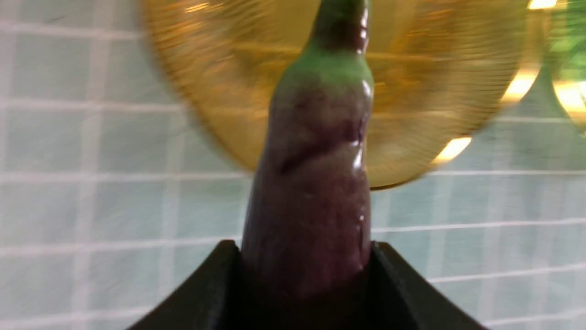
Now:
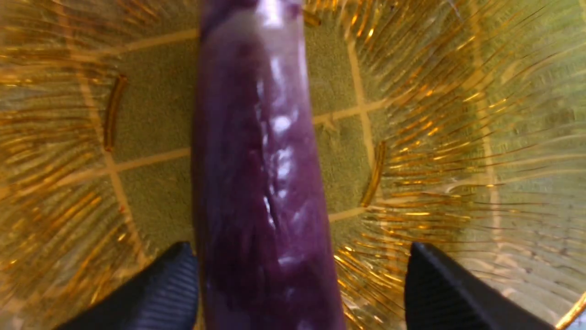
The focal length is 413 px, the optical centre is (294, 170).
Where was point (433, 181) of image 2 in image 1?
[414, 53]
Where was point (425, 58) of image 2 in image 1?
out of view
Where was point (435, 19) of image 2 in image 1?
out of view
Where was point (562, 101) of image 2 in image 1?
[486, 19]
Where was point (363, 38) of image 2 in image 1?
out of view
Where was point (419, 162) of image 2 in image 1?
[409, 40]
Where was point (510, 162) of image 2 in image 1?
[456, 50]
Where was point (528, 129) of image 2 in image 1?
[468, 32]
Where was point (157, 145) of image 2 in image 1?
out of view
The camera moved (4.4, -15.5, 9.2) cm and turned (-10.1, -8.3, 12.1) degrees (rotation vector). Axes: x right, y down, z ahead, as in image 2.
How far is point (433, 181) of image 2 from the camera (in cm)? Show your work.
In image 1: (414, 53)
Lens distortion: small
With the camera's turn undone = (414, 53) rotated by (10.1, 8.3, -12.1) degrees = (454, -72)
Shift in y = -72 - 181 = -253 px
Pixels from centre = -72 - 170 = -242 px
Depth = (focal length * move down - pixels from centre * move ahead) / shift = (413 * (-15.5) - (-242) * 9.2) / (-253) = (-6401.5 - (-2226.4)) / (-253) = -4175.1 / (-253) = 16.5 cm
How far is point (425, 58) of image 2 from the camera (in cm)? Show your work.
In image 1: out of view, so can't triangulate
Estimated depth ≈ 15.5 cm
